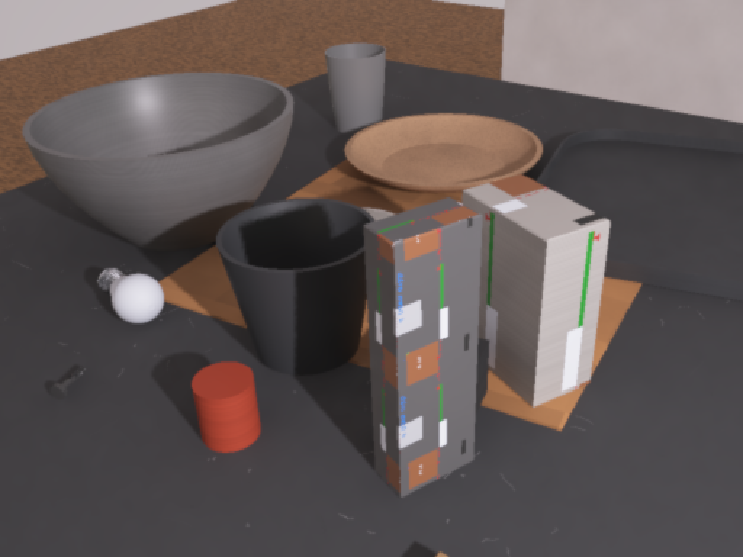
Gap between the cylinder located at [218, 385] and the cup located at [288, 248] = 30 millimetres
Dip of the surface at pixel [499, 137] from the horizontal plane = 32 deg
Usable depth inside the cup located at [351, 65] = 73 millimetres
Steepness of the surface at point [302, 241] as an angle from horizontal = 79 deg
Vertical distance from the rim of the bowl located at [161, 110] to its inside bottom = 89 millimetres
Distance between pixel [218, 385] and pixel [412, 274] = 135 millimetres
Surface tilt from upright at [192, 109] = 23 deg
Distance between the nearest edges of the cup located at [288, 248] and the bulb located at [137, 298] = 65 millimetres
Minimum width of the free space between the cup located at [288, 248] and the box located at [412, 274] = 67 millimetres
